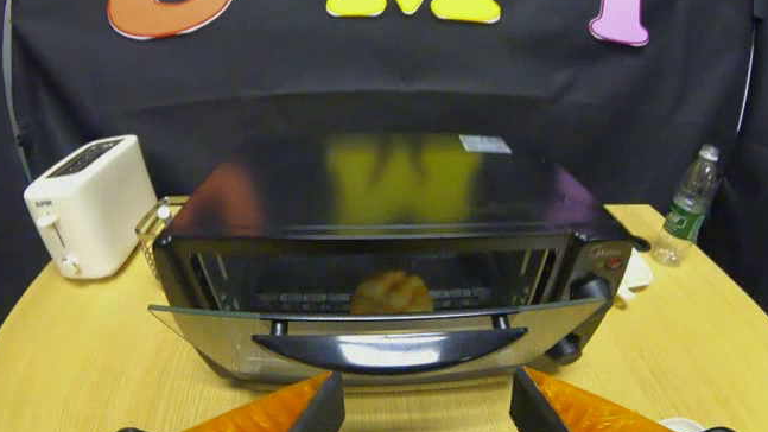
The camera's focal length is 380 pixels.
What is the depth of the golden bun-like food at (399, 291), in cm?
31.4
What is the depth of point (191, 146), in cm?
56.5
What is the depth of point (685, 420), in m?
0.254
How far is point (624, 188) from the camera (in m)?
0.810
